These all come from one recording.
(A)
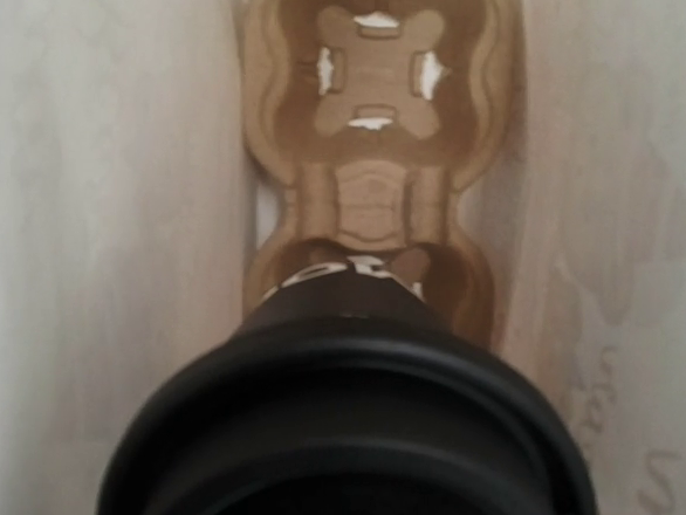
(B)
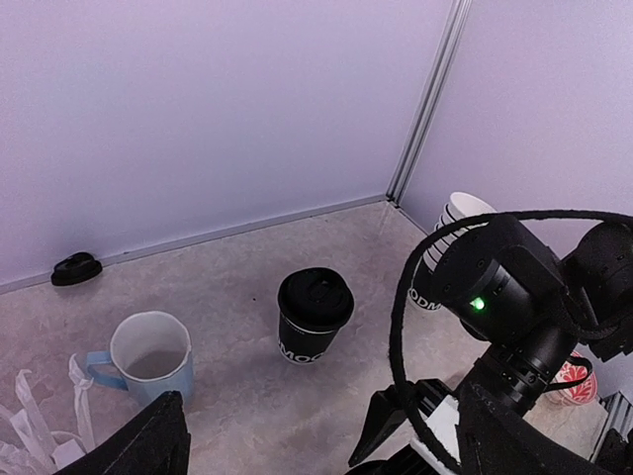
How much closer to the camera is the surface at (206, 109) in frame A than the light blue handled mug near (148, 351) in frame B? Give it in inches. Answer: 4.0 in.
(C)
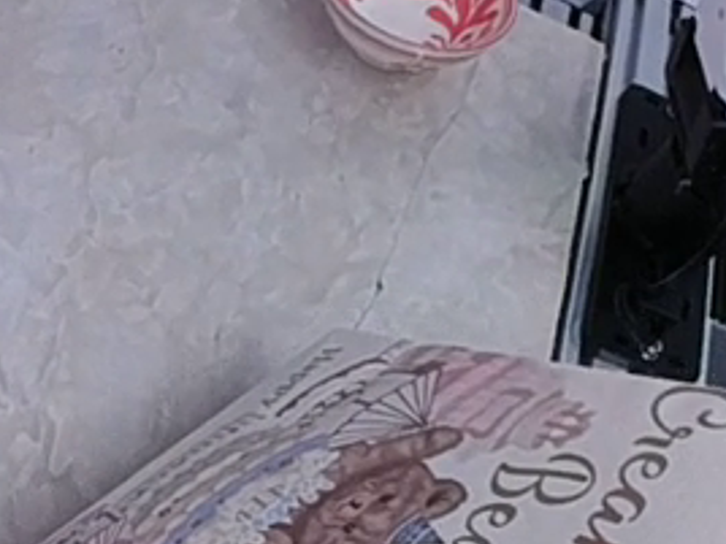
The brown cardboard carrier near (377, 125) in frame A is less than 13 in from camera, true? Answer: Yes.
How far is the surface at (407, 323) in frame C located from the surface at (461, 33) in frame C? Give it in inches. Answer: 7.1 in.
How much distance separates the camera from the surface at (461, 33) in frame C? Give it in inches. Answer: 21.3 in.
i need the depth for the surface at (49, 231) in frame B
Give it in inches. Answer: 17.1 in.
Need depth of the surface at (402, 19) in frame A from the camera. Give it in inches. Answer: 9.7 in.
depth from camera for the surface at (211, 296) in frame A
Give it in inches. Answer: 10.3 in.
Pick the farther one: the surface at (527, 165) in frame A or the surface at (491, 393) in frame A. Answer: The surface at (527, 165) in frame A.
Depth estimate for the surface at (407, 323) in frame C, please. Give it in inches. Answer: 18.4 in.
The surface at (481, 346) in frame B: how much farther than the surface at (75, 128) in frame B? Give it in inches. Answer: 6.2 in.
